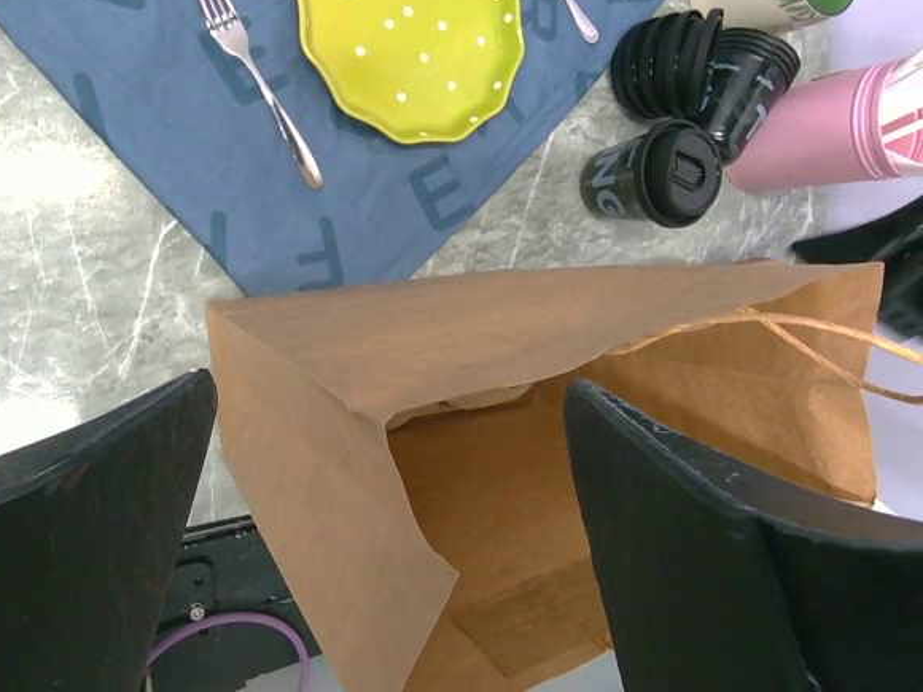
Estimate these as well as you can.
(1) How far is the blue placemat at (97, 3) in front of your fingers, counting only the gripper's forward direction?
a) 21.4 in
b) 12.9 in
c) 7.8 in
Solution: b
(2) how far forward along the gripper's axis is the fork at (225, 24) relative to the finger tips
a) 13.9 in
b) 24.6 in
Solution: a
(3) Give the lateral move that would center the gripper on the brown paper bag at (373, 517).
Solution: left 0.3 in
